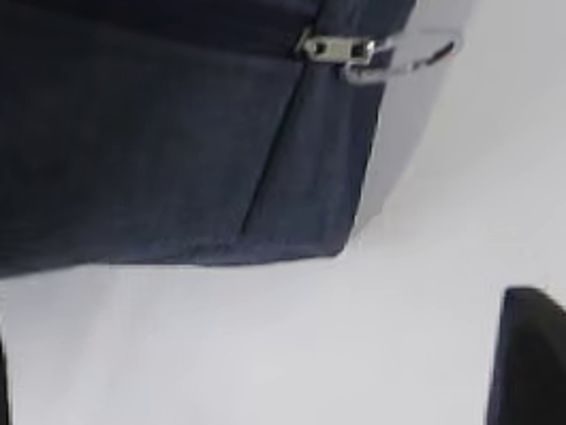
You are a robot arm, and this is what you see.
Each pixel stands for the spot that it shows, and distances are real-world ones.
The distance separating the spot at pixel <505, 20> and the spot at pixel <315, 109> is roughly 3.3in.
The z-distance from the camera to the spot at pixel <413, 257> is 12.0in.
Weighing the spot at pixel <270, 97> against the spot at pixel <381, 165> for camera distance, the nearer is the spot at pixel <270, 97>.
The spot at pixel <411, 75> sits 11.9in from the camera.
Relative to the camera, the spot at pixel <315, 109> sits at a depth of 9.3in.
